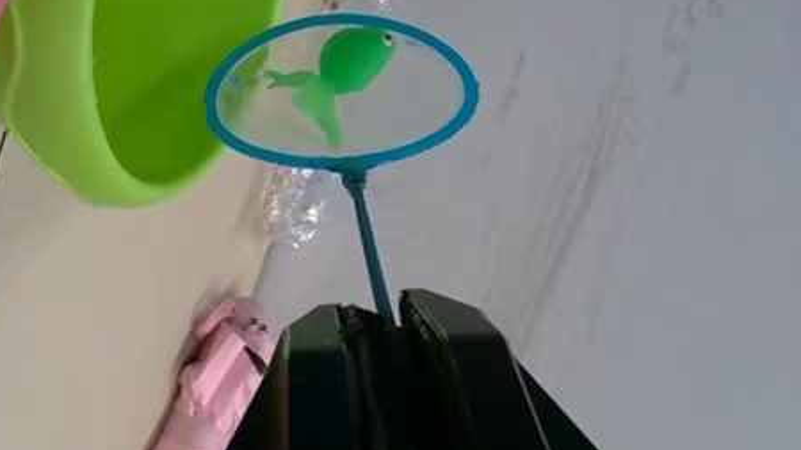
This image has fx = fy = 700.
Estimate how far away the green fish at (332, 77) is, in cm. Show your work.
Physical size ≈ 3.4 cm
Endpoints: (301, 110), (380, 29)
Size in pixels = √((380 − 301)² + (110 − 29)²) = 113 px
Depth = focal length × physical size / size in pixels = 700 × 3.4 / 113 = 21.1 cm
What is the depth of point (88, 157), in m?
0.180
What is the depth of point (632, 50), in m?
0.649
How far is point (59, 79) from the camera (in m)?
0.162
